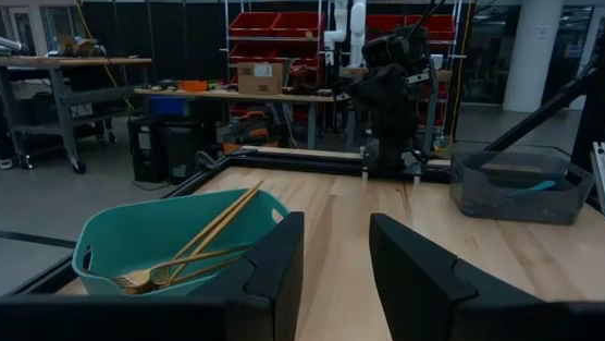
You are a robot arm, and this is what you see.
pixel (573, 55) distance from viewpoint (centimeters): 474
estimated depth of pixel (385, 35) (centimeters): 60
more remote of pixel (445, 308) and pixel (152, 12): pixel (152, 12)
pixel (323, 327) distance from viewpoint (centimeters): 34
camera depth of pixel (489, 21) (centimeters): 483
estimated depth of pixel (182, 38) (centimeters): 471
